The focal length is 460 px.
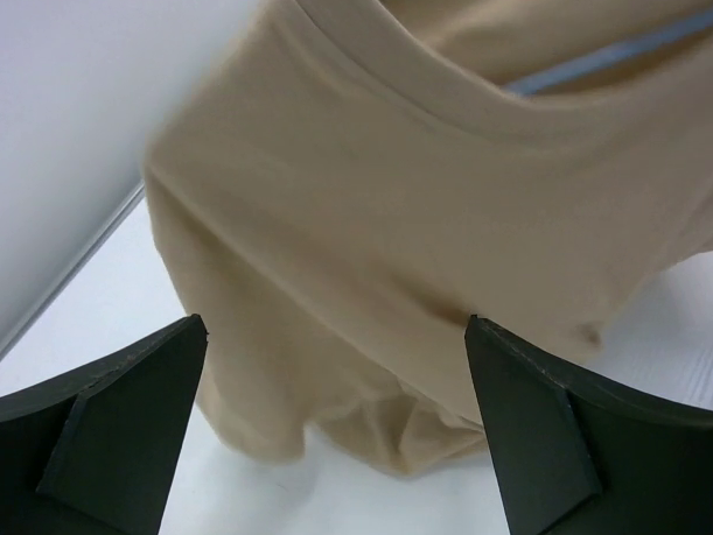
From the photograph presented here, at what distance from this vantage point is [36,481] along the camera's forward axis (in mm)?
71

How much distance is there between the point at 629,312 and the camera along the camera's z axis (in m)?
0.404

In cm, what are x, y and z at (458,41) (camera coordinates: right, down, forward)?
(3.5, -7.8, 15.7)

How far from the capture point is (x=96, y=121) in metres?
0.540

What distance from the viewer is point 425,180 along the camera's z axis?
0.188 m

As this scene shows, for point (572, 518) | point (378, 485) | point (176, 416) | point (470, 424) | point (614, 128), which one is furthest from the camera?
point (378, 485)

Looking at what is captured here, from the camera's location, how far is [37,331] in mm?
520

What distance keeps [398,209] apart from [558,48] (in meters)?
0.083

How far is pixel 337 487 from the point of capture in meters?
0.386

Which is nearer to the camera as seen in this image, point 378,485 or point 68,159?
point 378,485

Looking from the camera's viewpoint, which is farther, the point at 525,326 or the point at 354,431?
the point at 354,431

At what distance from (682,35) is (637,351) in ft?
0.999

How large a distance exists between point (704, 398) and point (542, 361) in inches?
14.37

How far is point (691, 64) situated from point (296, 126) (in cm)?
14.3

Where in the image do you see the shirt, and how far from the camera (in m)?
(444,225), 0.207 m

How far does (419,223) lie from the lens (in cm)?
20.5

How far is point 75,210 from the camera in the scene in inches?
22.24

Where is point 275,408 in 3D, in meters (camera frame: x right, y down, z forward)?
(-0.052, 0.091, 0.292)
